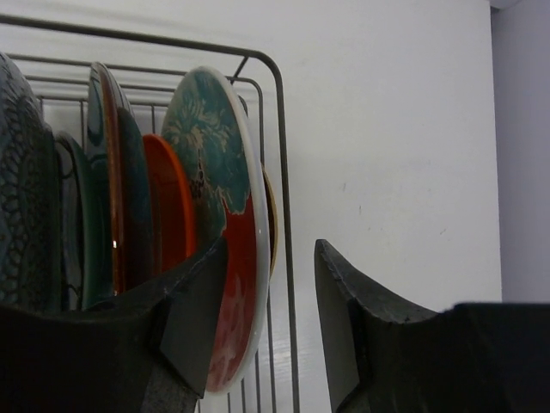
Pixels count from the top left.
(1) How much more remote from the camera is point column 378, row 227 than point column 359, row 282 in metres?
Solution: 0.351 m
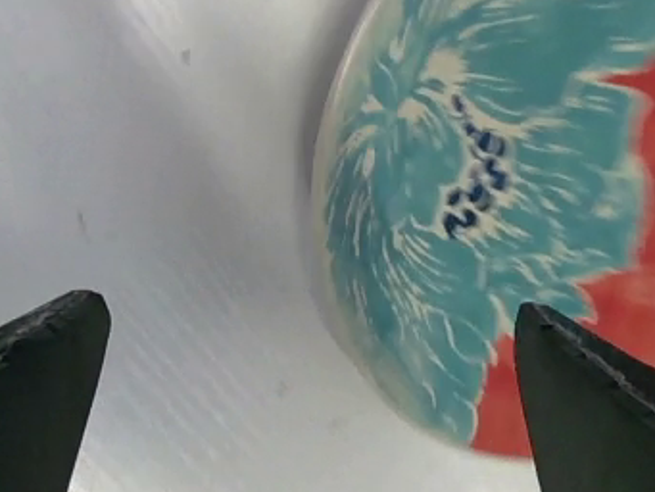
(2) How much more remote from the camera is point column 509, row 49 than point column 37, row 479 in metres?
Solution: 0.108 m
